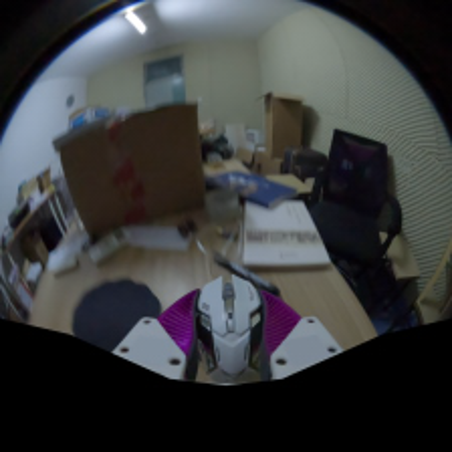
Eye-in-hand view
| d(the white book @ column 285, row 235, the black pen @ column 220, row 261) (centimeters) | 15 |
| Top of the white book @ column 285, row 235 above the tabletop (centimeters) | 2 |
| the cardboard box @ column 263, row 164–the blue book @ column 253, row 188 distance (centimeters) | 188 |
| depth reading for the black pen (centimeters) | 33 |
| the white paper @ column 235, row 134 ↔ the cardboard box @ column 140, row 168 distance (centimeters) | 300 |
